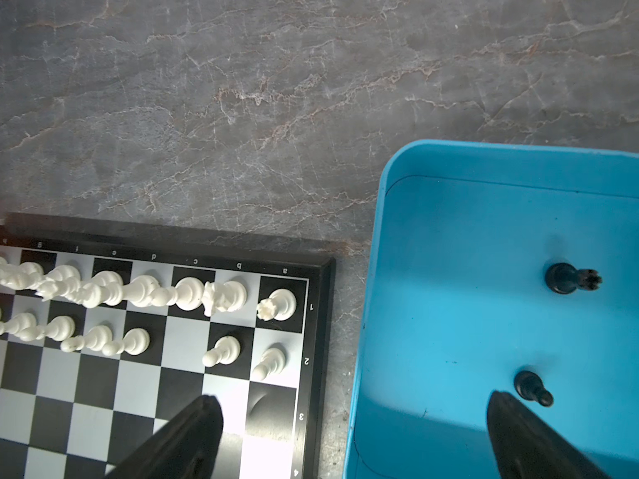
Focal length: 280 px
1. When the black pawn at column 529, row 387 is dragged toward the photo's centre, which side of it trails, left or right? Format: JSON
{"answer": "right"}
2. To hold on to the black pawn for as long as possible while panning, which way should the camera go, right or left? Format: JSON
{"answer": "right"}
